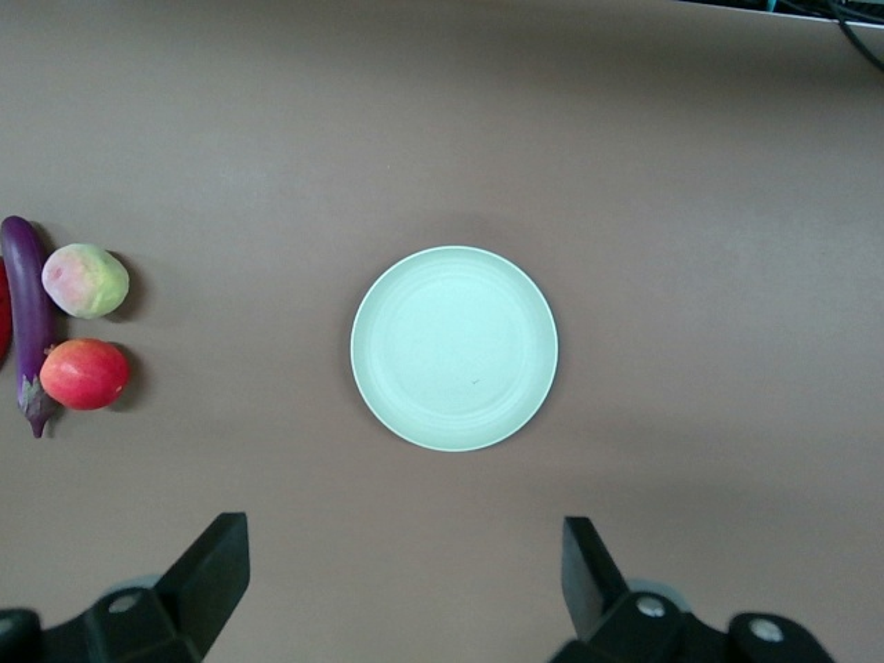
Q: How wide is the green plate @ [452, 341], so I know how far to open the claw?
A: 22.5 cm.
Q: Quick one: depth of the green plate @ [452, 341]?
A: 59.7 cm.
